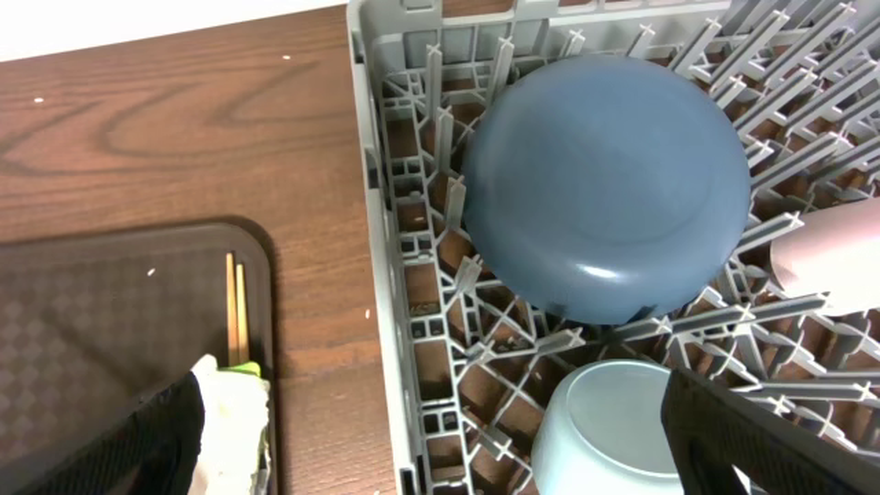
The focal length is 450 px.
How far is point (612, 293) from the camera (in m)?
0.272
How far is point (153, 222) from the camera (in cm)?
37.2
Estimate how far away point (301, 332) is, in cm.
34.9
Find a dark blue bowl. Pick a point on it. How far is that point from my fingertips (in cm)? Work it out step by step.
Where the fingertips would meet: at (435, 409), depth ≈ 9.5 cm
Dark blue bowl: at (607, 167), depth ≈ 28.1 cm
Forward = object depth − fingertip depth = 28.1 − 9.5 = 18.6 cm
Right of the fingertips ≈ 10.8 cm
Down from the fingertips ≈ -8.4 cm
Total distance = √(forward² + right² + down²) = √(18.6² + 10.8² + (-8.4)²) = 23.1 cm
